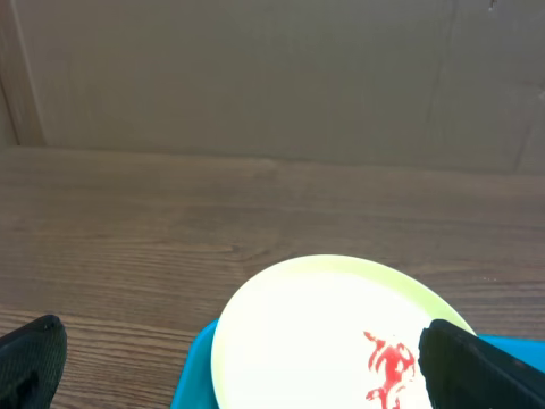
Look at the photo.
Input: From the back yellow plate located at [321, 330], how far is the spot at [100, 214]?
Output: 0.326 m
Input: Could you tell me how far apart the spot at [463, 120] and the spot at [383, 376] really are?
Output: 0.457 m
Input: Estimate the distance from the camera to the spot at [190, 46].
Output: 0.565 m
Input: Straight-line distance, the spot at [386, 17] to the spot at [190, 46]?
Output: 0.290 m
